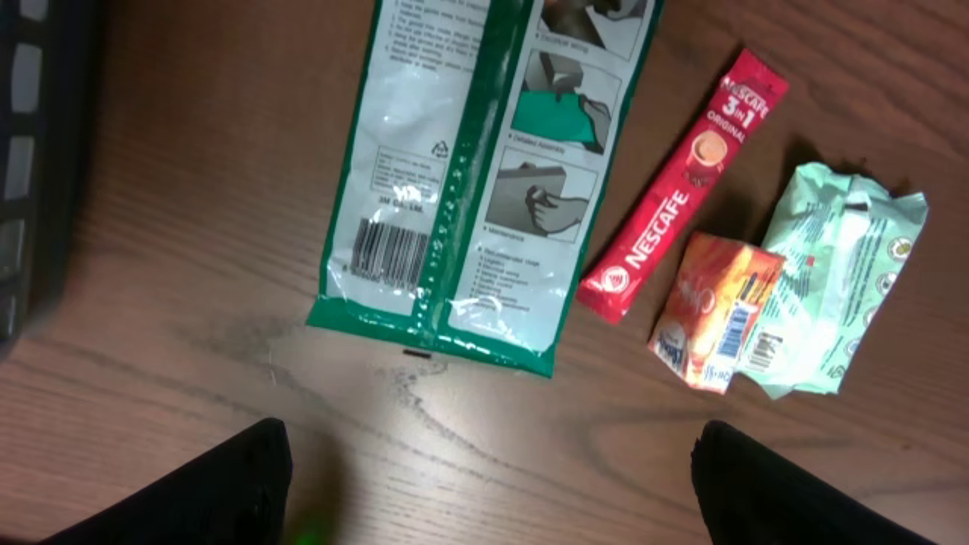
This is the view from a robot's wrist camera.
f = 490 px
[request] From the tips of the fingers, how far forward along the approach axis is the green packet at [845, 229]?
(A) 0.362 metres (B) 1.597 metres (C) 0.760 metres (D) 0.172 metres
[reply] (D)
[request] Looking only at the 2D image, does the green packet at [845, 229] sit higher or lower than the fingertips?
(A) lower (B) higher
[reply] (B)
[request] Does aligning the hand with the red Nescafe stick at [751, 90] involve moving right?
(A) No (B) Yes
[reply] (B)
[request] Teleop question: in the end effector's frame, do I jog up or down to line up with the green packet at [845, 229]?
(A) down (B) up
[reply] (A)
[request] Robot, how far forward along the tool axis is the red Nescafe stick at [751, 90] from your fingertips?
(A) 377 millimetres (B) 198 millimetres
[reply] (B)
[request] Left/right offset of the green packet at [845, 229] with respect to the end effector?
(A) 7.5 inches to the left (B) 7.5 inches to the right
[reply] (B)
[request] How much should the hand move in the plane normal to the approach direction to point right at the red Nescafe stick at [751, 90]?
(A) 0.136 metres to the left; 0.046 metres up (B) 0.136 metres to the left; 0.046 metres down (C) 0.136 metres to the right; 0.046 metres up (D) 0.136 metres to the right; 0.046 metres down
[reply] (C)
